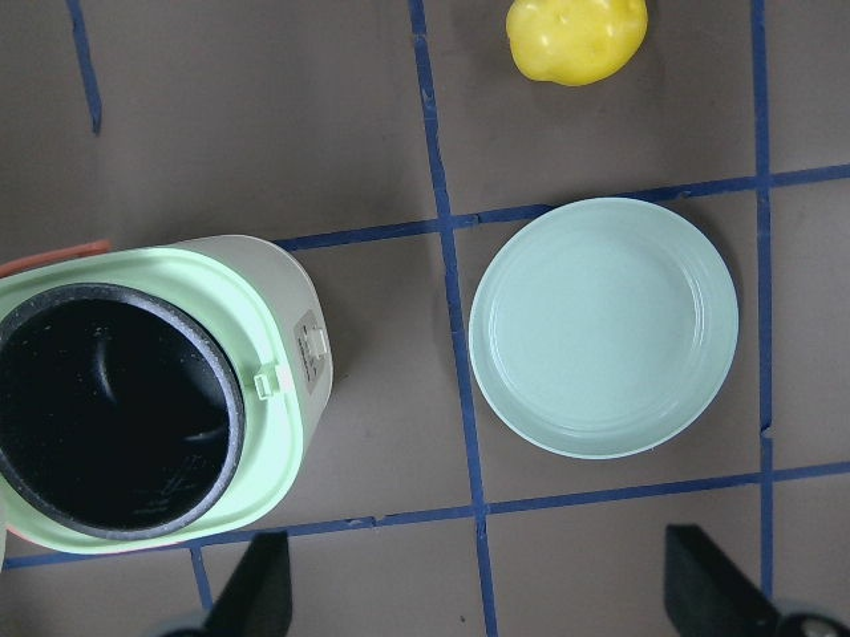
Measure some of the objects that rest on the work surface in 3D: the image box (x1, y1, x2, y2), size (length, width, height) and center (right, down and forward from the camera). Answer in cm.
- white plate: [470, 198, 738, 458], [20.0, 20.0, 1.9], [13.9, 1.0, 47.7] cm

